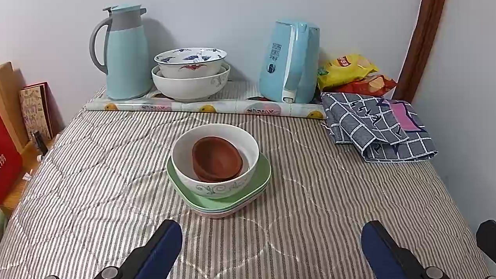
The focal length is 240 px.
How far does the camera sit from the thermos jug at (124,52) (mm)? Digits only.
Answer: 455
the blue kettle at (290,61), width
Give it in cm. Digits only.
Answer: 12.9
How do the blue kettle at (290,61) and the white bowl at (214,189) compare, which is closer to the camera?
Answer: white bowl
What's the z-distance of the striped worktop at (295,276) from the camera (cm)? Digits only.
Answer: 28.1
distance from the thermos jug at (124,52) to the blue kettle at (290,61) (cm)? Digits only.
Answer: 39.0
